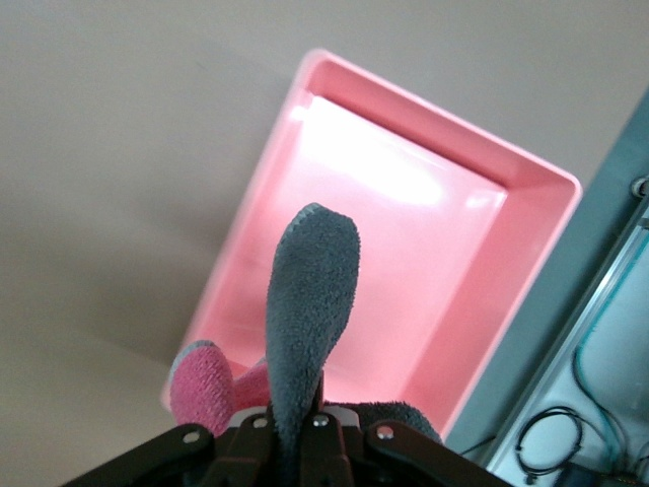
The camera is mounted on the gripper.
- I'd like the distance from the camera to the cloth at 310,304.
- 13.5cm
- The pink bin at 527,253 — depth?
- 35.1cm
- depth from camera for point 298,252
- 14.6cm
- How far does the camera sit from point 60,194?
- 40.2cm
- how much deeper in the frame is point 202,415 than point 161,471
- 5.6cm
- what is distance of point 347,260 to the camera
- 15.2cm
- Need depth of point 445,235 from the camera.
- 42.1cm
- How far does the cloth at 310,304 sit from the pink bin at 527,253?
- 28.6cm
